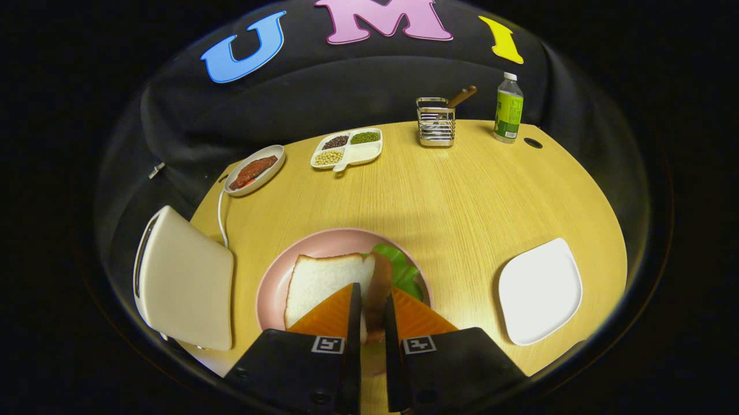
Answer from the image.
Q1. What's the z-distance of the bottle at <508, 109> from the camera? Use centimetres.
A1. 27.2 cm

Q2. I need to know: is the surface at <232, 143> over 20 cm from the camera?
A2. yes

Q3. From the camera's viewpoint, is the wooden table at <462, 196> closer in than the pink plate at <271, 288>?
A3. no

